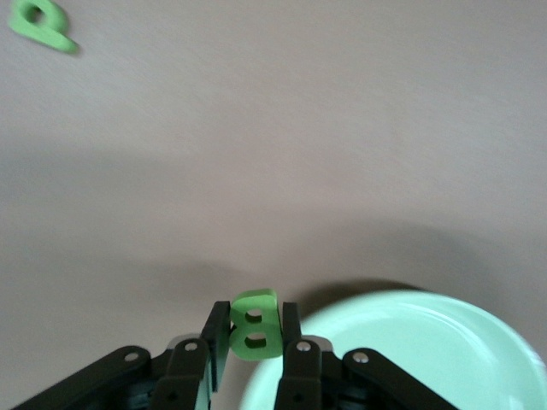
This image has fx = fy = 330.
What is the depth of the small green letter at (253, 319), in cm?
14.8
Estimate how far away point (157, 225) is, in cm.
21.3
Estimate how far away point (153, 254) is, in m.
0.22
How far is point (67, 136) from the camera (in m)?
0.20
